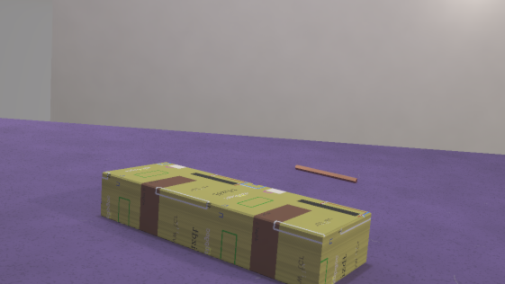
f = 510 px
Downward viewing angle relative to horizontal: 9 degrees
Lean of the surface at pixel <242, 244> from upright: 0 degrees
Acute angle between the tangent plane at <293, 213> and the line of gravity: 90 degrees
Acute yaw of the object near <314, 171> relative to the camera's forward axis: 51 degrees
